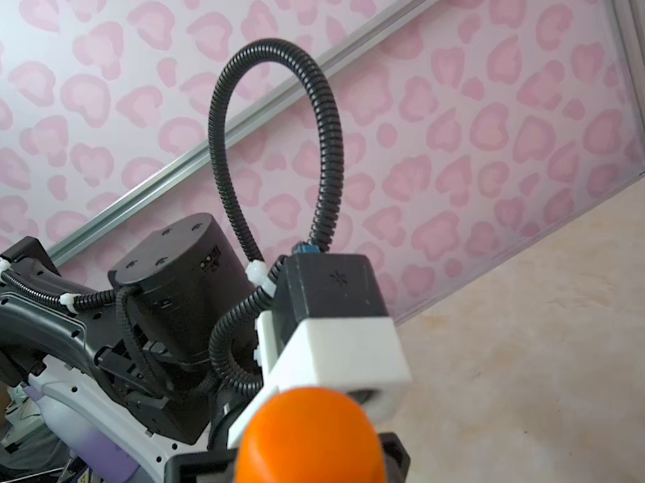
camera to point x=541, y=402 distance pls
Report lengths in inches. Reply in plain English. I'd say 18.8 in.
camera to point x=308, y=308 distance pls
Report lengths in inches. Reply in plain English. I'd say 4.6 in.
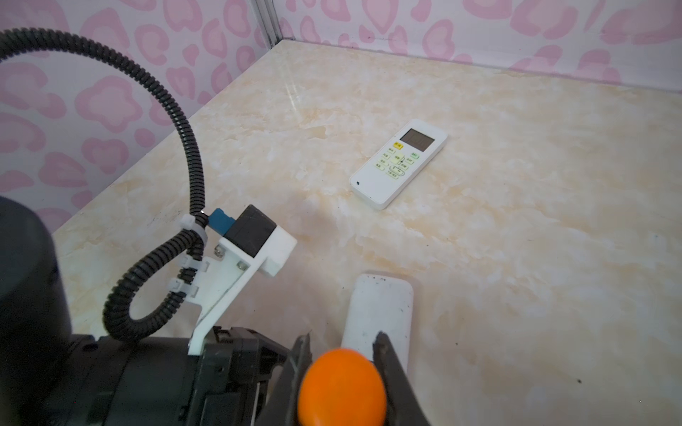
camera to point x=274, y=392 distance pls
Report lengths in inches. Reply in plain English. I'd say 2.6 in.
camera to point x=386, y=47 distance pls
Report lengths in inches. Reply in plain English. I'd say 18.9 in.
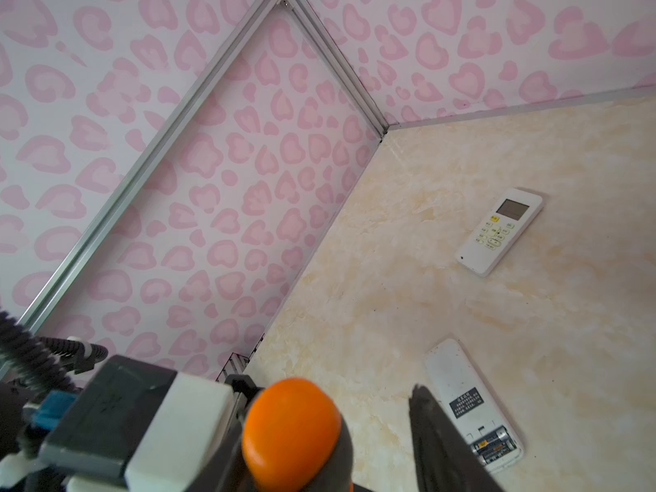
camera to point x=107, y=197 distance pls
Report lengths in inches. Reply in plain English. I'd say 21.6 in.
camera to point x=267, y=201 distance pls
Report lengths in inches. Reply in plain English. I'd say 28.0 in.
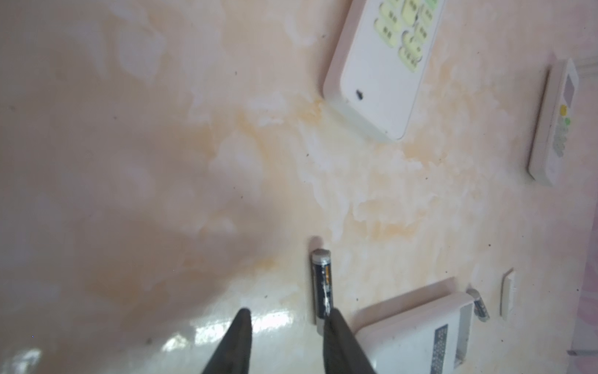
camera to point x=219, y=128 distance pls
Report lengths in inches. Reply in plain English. I'd say 3.9 in.
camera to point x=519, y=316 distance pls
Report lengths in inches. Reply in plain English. I'd say 13.3 in.
